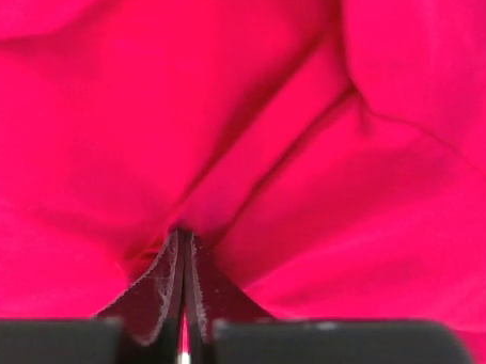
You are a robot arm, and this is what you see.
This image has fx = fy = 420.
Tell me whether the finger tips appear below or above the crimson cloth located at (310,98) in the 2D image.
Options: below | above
below
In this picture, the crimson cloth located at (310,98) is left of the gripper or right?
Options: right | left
right
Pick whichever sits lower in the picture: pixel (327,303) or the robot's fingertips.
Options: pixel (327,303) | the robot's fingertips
pixel (327,303)
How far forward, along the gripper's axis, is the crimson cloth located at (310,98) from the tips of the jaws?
2.0 cm
